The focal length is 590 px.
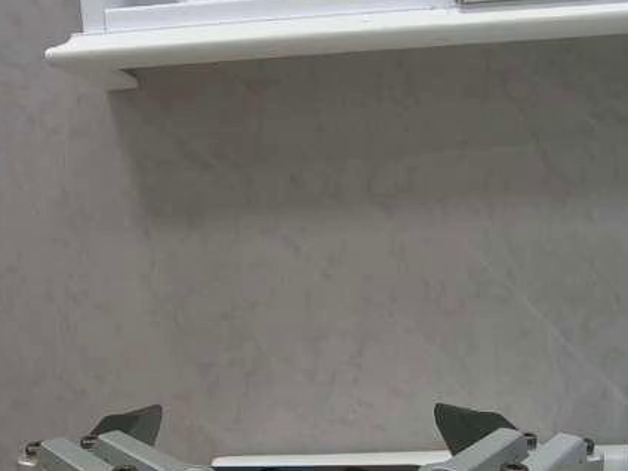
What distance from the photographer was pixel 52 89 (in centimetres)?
37.1

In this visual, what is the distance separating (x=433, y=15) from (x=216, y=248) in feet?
0.62

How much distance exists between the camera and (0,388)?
1.276 ft

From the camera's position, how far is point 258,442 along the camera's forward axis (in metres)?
0.39

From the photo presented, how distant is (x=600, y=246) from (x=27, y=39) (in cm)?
39.0

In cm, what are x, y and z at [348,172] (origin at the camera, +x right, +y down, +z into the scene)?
(2.1, -3.9, 37.8)

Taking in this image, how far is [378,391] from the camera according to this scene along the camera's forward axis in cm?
39.3

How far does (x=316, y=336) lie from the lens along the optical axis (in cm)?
38.8

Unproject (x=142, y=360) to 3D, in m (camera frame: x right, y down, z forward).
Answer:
(-0.118, 0.086, 0.388)

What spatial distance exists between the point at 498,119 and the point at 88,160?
26.2 centimetres

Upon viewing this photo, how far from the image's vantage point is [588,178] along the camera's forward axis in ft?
1.25

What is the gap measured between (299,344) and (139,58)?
0.21 m

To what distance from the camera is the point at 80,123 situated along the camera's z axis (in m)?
0.37

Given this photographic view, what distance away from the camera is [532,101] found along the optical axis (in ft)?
1.24

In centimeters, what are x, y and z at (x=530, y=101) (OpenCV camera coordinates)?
(13.3, -8.2, 37.7)

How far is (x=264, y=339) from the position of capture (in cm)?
38.8

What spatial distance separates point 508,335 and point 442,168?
0.12 metres

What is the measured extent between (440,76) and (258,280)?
0.563 feet
